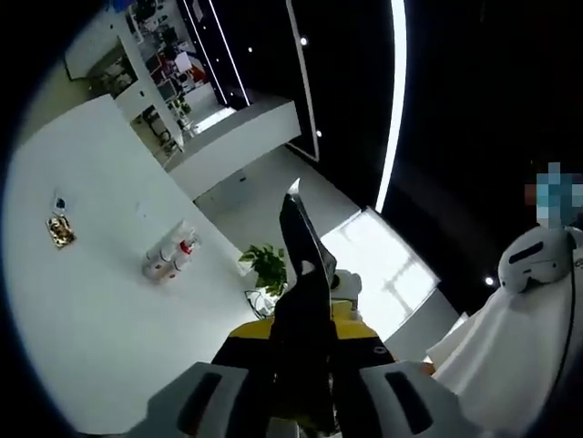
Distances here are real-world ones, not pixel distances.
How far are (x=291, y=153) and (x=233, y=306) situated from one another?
3.646m

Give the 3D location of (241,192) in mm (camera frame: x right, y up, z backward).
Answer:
(-1114, 712, -3445)

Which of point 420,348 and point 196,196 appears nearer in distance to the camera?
point 420,348

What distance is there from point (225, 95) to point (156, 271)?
636.6cm

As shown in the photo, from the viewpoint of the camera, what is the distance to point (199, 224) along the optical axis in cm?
104.4

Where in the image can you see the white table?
[82,309]

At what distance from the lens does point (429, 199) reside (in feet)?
6.571

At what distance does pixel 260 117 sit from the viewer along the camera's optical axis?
8.048ft

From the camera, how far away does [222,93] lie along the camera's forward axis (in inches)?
177.84

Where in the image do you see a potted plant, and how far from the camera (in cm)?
(266, 266), 118.3 cm

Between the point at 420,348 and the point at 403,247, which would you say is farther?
the point at 403,247

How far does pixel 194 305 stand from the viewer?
0.502m

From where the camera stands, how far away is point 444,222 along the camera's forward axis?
1949 millimetres

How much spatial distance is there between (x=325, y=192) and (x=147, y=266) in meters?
3.128

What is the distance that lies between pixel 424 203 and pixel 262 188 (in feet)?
8.872

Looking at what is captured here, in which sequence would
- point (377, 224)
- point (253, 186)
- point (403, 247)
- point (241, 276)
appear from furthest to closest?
point (253, 186), point (377, 224), point (403, 247), point (241, 276)

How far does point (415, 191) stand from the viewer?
2136 millimetres

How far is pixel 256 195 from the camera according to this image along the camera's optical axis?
3.380m

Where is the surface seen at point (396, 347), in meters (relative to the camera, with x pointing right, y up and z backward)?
(1.241, -1.508, -1.948)
